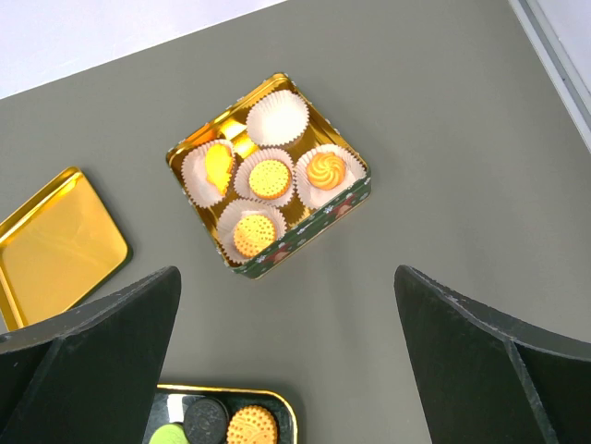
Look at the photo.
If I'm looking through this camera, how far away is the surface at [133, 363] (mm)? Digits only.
106

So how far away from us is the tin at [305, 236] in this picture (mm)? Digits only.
378

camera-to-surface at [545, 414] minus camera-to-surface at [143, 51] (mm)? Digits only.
-496

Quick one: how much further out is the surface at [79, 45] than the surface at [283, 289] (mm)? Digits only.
158

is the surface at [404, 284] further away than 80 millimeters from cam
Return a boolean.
true

